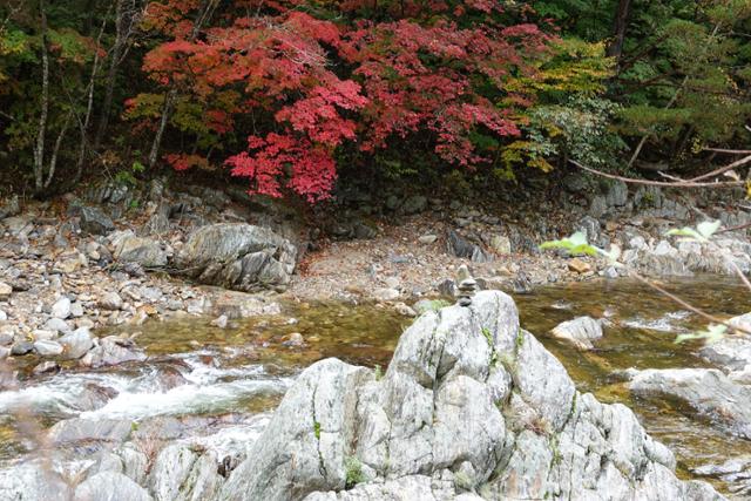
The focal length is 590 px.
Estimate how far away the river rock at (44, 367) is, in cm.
748.0
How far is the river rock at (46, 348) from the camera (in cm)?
807.0
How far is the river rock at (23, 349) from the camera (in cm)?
799.2
